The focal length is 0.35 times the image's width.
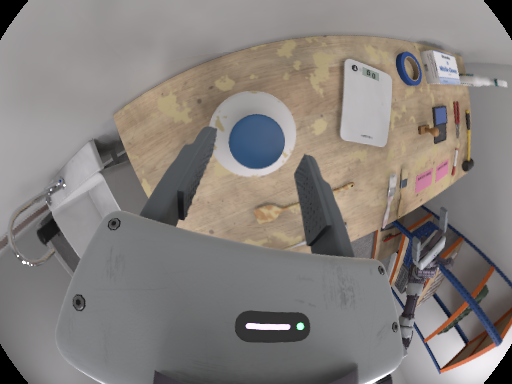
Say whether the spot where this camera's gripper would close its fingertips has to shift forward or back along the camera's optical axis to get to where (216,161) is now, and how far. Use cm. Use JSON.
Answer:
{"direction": "forward", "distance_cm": 28.0}

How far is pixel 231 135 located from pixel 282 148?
0.045 metres

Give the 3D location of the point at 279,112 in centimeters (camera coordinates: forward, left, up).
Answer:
(18.3, -2.6, 8.8)

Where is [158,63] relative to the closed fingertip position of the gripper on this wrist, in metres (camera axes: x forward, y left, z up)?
(0.095, 0.182, 0.202)

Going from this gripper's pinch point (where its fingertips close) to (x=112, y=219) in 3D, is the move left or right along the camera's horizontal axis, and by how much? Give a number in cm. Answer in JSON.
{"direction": "left", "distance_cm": 4.3}

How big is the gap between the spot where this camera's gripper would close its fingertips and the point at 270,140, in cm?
1.4

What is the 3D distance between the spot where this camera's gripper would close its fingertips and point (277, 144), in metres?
0.018

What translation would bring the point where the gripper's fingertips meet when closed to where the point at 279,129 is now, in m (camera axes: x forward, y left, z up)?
(0.001, -0.018, 0.017)

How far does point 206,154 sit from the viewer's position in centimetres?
10.5

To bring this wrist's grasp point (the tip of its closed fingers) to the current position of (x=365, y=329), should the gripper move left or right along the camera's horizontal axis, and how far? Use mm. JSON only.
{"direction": "right", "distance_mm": 31}

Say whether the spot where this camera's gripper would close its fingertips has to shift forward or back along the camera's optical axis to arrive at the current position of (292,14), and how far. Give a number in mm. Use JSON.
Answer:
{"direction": "forward", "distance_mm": 55}

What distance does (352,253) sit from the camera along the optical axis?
74mm

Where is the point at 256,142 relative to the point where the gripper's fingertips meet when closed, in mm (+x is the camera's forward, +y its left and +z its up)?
(4, 2, 6)

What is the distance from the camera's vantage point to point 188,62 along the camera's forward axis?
0.295 metres

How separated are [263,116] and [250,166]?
0.044 meters

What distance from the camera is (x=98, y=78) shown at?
163 millimetres

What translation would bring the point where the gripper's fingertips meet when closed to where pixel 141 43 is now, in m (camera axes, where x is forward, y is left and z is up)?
(0.009, 0.161, 0.171)

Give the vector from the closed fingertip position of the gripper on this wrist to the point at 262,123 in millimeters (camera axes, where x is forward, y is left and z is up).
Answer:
(-2, -3, 21)

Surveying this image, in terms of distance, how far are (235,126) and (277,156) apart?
44 millimetres

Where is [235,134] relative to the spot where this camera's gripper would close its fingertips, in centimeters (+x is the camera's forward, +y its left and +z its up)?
(0.0, 1.9, 1.2)
